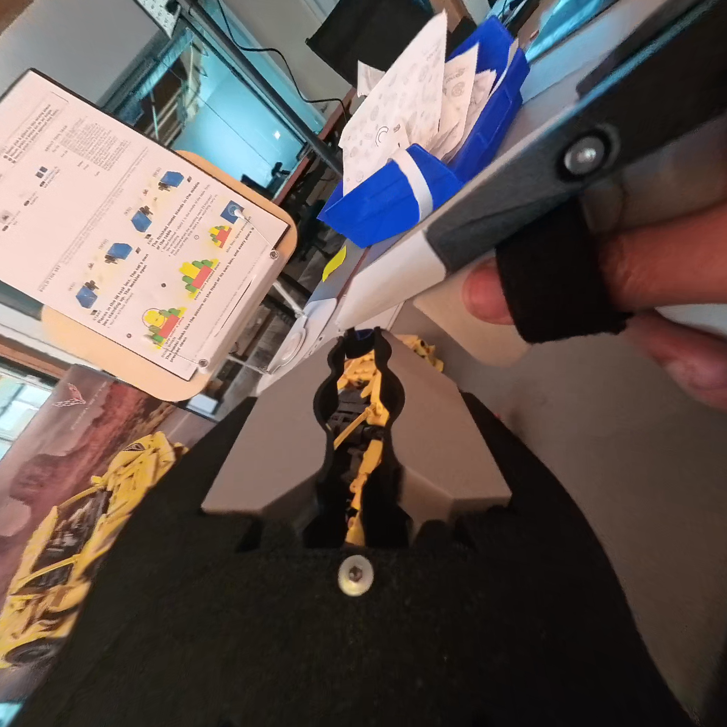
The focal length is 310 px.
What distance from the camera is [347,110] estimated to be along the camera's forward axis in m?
1.81

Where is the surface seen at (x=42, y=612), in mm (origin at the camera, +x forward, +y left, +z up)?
(380, 399, -310)

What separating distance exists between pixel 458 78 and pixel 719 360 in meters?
0.47

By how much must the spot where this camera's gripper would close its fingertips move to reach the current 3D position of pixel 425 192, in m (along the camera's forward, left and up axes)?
(0.194, -0.070, 0.180)

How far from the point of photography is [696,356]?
0.296ft

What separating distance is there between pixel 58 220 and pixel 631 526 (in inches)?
26.79

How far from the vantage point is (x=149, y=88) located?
3.35 m

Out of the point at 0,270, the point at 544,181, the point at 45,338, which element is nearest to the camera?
the point at 544,181

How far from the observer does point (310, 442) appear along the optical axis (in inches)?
3.09

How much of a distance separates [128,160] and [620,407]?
64.6 centimetres

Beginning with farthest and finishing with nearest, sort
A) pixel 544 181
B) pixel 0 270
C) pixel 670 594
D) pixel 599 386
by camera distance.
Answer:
pixel 0 270 > pixel 599 386 > pixel 670 594 > pixel 544 181

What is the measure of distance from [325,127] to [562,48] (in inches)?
67.85

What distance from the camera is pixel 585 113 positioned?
0.176 ft

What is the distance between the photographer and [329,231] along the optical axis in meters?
3.64

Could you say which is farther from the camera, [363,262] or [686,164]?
[363,262]

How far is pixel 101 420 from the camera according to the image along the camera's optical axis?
1.382 feet

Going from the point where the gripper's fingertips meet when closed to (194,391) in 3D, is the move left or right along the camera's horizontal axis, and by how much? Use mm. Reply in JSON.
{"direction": "left", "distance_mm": 246}

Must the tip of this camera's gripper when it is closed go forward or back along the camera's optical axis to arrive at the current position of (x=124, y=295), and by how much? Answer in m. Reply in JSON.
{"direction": "forward", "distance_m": 0.283}

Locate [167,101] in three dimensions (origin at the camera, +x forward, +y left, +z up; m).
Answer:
(3.467, 2.227, 2.980)

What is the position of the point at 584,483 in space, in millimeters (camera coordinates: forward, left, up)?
(153, -111, -60)

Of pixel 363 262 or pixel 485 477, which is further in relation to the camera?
pixel 363 262

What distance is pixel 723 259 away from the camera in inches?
2.39

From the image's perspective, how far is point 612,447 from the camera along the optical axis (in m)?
0.15

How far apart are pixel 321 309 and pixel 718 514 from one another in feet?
1.79

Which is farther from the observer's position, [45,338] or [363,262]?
[45,338]

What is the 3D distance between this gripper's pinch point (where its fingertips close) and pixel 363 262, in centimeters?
43.9

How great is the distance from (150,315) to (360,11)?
137.4cm
